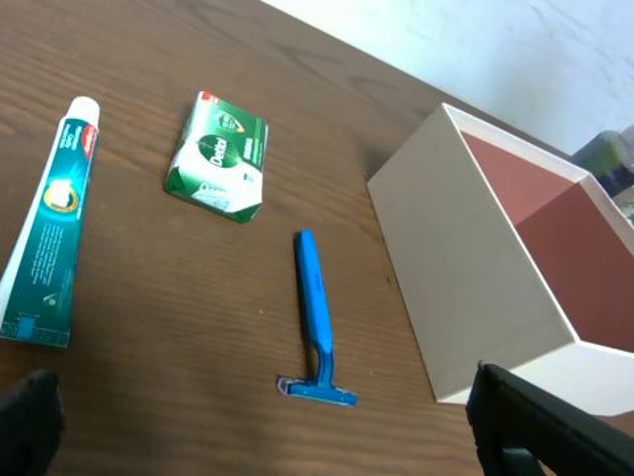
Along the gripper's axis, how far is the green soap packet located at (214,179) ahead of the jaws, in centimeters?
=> I'd say 17.3cm.
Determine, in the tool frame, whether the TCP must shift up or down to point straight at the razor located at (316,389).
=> Go down.
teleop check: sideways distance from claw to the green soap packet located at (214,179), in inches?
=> From here, 1.0in to the left.
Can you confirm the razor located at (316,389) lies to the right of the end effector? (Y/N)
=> Y.
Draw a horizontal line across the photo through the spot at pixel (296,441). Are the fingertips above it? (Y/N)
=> Y.
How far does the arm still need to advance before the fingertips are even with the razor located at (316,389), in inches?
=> Looks like 3.6in.
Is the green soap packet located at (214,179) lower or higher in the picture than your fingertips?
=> The green soap packet located at (214,179) is higher in the picture.
